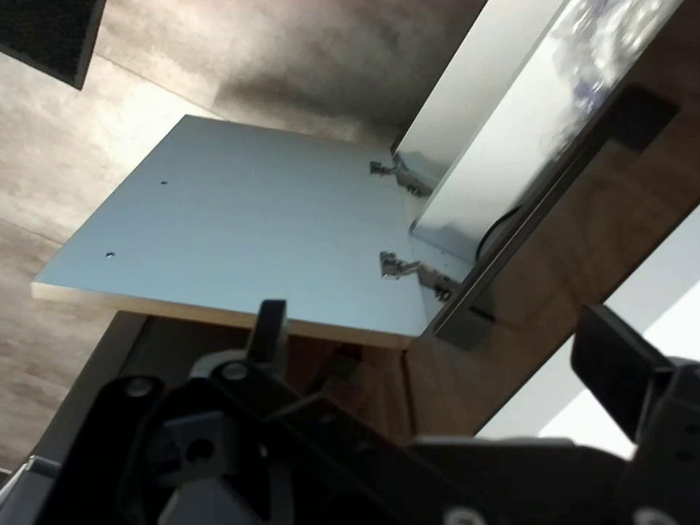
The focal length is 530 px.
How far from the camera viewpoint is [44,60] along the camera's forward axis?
1010mm

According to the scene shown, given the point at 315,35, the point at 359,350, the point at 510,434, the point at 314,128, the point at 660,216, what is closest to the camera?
the point at 660,216

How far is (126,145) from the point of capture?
1.11 m

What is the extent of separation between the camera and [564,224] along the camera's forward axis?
378 mm

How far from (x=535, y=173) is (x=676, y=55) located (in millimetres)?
348

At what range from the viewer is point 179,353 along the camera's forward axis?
0.93m

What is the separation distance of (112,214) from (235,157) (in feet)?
0.87

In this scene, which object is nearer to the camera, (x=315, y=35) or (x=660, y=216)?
(x=660, y=216)

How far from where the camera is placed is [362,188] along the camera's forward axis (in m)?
0.82

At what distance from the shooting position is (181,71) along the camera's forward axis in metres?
1.03

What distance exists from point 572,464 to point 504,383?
0.29 meters

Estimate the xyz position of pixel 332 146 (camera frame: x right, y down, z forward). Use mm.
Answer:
(-32, -208, 961)

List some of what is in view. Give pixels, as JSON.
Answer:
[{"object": "black cord", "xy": [491, 230]}]

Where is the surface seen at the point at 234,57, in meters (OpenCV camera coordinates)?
(-0.223, -0.395, 1.023)

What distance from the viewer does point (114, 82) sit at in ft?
3.42

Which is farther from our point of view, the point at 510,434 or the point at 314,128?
the point at 314,128

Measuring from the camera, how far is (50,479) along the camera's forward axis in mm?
661

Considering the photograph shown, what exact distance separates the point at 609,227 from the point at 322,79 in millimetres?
814
